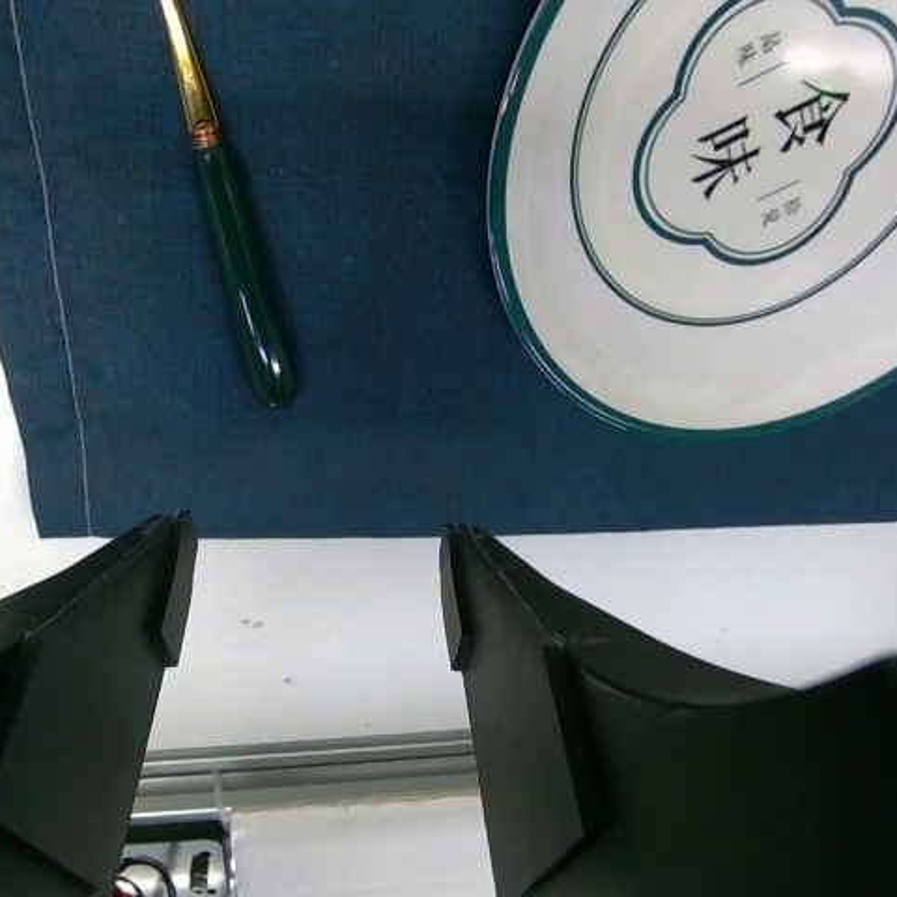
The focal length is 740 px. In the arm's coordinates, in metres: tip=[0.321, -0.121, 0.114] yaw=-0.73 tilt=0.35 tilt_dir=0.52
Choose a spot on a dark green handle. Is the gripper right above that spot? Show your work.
Dark green handle: at (253, 298)
Going straight down, the gripper lands at: (288, 344)
Offset right in the image ≈ -0.010 m
Offset up in the image ≈ 0.018 m
Image right, in the arm's axes = (cos(yaw), sin(yaw)) = (cos(-0.73), sin(-0.73)) = (0.745, -0.667)
Image up, in the arm's axes = (-sin(yaw), cos(yaw)) = (0.667, 0.745)
Move = offset right * image right + offset up * image up = -0.010 * (0.745, -0.667) + 0.018 * (0.667, 0.745) = (0.005, 0.020) m
New position = tip + move = (0.321, -0.121) + (0.005, 0.020) = (0.326, -0.101) m
Distance to move = sqrt(0.005^2 + 0.020^2) = 0.021 m
Lined up (within 0.02 m)? 0.021 >= 0.02, so no
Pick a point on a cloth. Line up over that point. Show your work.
Cloth: at (355, 103)
Going straight down, the gripper lands at: (288, 344)
Offset right in the image ≈ 0.020 m
Offset up in the image ≈ 0.070 m
Image right, in the arm's axes = (cos(yaw), sin(yaw)) = (cos(-0.73), sin(-0.73)) = (0.745, -0.667)
Image up, in the arm's axes = (-sin(yaw), cos(yaw)) = (0.667, 0.745)
Move = offset right * image right + offset up * image up = 0.020 * (0.745, -0.667) + 0.070 * (0.667, 0.745) = (0.062, 0.039) m
New position = tip + move = (0.321, -0.121) + (0.062, 0.039) = (0.383, -0.082) m
Distance to move = sqrt(0.062^2 + 0.039^2) = 0.073 m
Lined up before the move (within 0.02 m)? 0.073 >= 0.02, so no
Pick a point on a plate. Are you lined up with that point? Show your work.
Plate: at (712, 200)
Going straight down, the gripper lands at: (288, 344)
Offset right in the image ≈ 0.128 m
Offset up in the image ≈ 0.044 m
Image right, in the arm's axes = (cos(yaw), sin(yaw)) = (cos(-0.73), sin(-0.73)) = (0.745, -0.667)
Image up, in the arm's axes = (-sin(yaw), cos(yaw)) = (0.667, 0.745)
Move = offset right * image right + offset up * image up = 0.128 * (0.745, -0.667) + 0.044 * (0.667, 0.745) = (0.125, -0.053) m
New position = tip + move = (0.321, -0.121) + (0.125, -0.053) = (0.446, -0.174) m
Distance to move = sqrt(0.125^2 + (-0.053)^2) = 0.136 m
Lined up (within 0.02 m)? 0.136 >= 0.02, so no
